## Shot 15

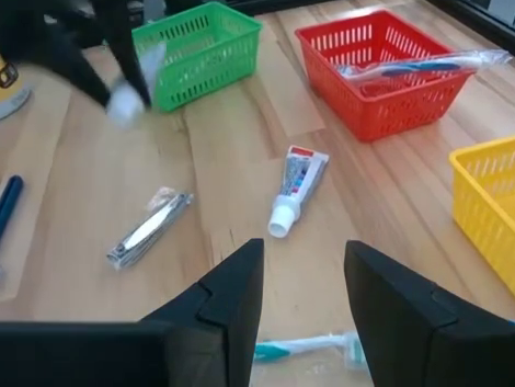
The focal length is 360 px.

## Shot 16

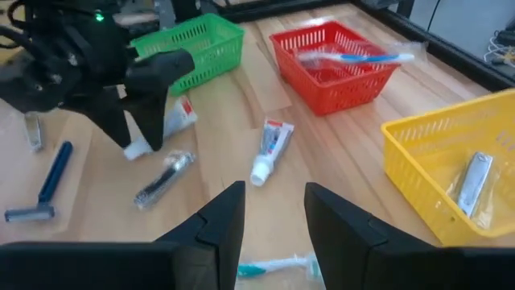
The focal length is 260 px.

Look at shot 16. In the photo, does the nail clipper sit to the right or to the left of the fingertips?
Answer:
right
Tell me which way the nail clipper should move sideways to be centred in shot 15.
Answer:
right
